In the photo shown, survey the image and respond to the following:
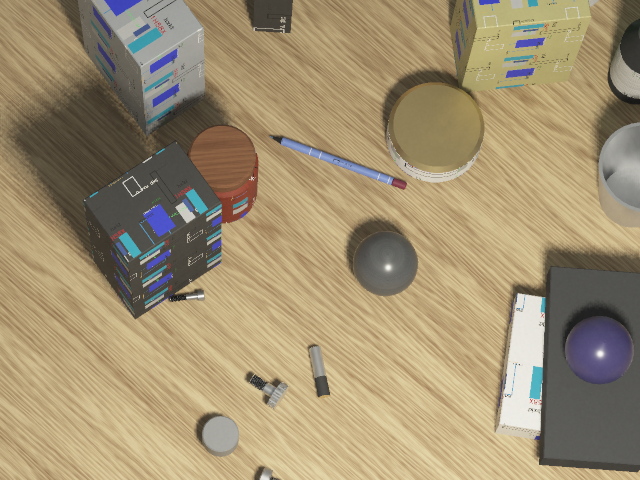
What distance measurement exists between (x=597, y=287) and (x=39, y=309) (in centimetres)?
48.1

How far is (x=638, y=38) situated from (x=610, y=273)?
0.676 ft

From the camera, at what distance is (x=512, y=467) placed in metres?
2.003

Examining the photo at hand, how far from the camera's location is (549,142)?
82.46 inches

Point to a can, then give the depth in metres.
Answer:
(435, 132), 2.056 metres

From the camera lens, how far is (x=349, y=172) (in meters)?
2.078

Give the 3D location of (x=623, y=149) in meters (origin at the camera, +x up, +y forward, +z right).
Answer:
(0.079, 2.050, 0.266)

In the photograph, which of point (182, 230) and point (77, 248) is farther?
point (77, 248)

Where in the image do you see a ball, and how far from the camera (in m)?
[599,350], 1.912 m

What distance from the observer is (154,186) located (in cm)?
189.0

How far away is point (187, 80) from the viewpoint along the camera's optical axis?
6.636ft

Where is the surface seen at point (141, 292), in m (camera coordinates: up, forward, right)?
(-0.044, 1.968, -0.150)

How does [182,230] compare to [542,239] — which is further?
[542,239]

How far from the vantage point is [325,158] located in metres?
2.075

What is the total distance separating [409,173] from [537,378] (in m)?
0.221

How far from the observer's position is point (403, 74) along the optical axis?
2.109m

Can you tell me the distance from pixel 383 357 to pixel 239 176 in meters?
0.206

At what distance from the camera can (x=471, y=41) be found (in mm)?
2002
